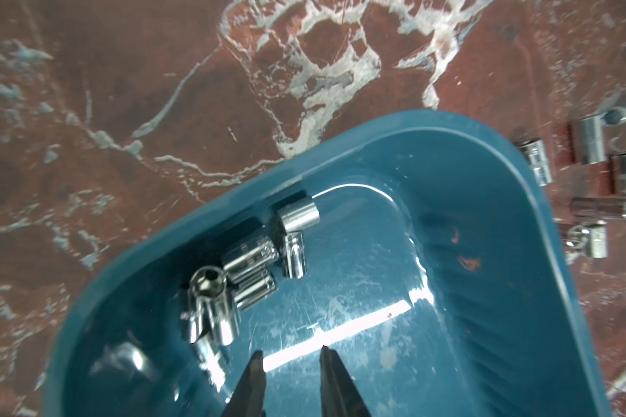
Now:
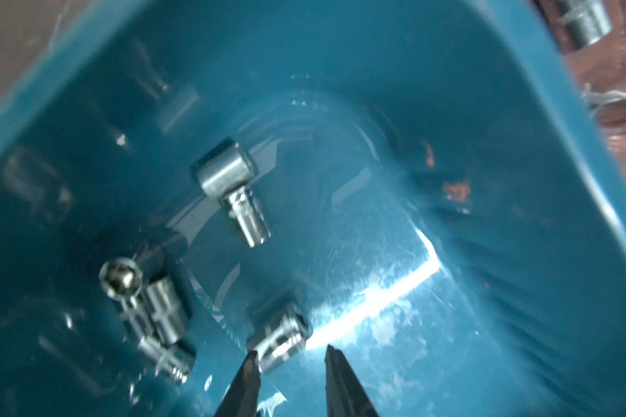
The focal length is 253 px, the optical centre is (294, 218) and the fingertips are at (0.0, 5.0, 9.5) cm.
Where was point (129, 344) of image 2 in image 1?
[179, 342]
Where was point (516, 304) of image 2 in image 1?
[487, 348]
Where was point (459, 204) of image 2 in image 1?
[468, 271]
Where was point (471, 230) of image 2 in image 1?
[468, 290]
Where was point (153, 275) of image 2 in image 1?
[228, 283]
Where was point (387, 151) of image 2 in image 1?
[419, 223]
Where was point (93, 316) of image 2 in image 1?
[162, 313]
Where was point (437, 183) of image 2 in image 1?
[453, 255]
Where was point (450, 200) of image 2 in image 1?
[461, 267]
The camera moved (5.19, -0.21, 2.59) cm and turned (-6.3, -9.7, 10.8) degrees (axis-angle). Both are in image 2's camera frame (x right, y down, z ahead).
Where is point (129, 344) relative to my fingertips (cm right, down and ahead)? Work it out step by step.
Same point in image 1: (179, 342)
Lens distortion: small
With the camera's turn undone = (179, 342) rotated by (6.3, 9.7, -10.8) degrees = (251, 317)
Parallax in x = 251 − 129 = 122 px
Pixels from centre = 251 − 294 = -43 px
Depth = (focal length × move right − pixels from centre × move ahead) ÷ parallax = (253 × 5.19 − (-43) × 2.59) ÷ 122 = (1313.07 − (-111.37)) ÷ 122 = 1424.44 ÷ 122 = 11.7 cm
Right of the camera ≈ -7.7 cm
Down from the camera ≈ 5.5 cm
Offset = (right, down, depth) − fingertips = (-7.7, 5.5, 11.7) − (0.0, 5.0, 9.5) = (-7.7, 0.5, 2.2) cm
Would the fingertips close on that exact spot? no
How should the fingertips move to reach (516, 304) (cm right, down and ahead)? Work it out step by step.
Same point in image 1: (487, 348)
Lens distortion: small
With the camera's turn undone = (487, 348) rotated by (6.3, 9.7, -10.8) degrees = (576, 287)
Parallax in x = 576 − 516 = 60 px
Pixels from centre = 576 − 294 = 282 px
Depth = (focal length × move right − pixels from centre × move ahead) ÷ parallax = (253 × 5.19 − 282 × 2.59) ÷ 60 = (1313.07 − 730.38) ÷ 60 = 582.69 ÷ 60 = 9.7 cm
Right of the camera ≈ 8.6 cm
Down from the camera ≈ 3.1 cm
Offset = (right, down, depth) − fingertips = (8.6, 3.1, 9.7) − (0.0, 5.0, 9.5) = (8.6, -1.9, 0.2) cm
Would the fingertips close on that exact spot? no
